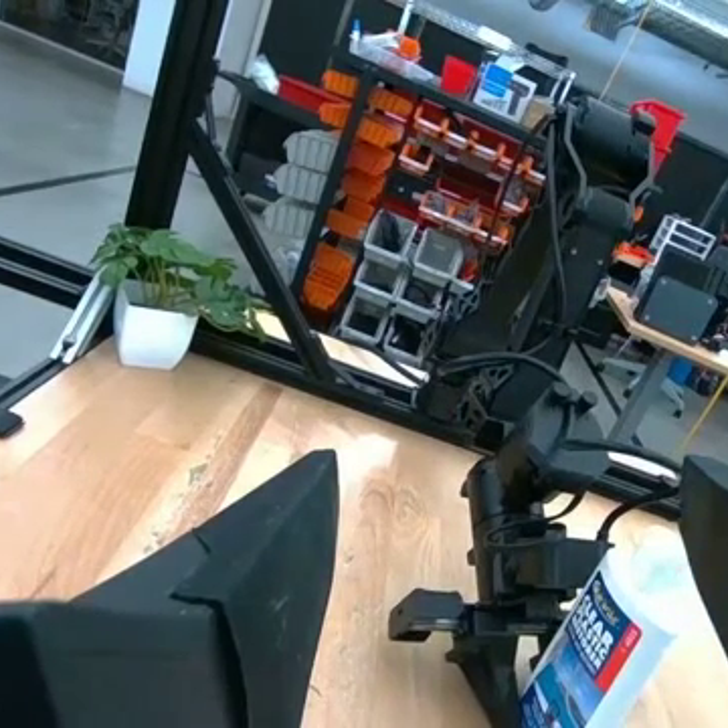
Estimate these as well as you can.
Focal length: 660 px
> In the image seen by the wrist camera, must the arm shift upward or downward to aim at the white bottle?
down
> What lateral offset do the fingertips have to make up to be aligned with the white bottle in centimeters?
right 8.8
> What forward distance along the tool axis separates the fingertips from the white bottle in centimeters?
18.8
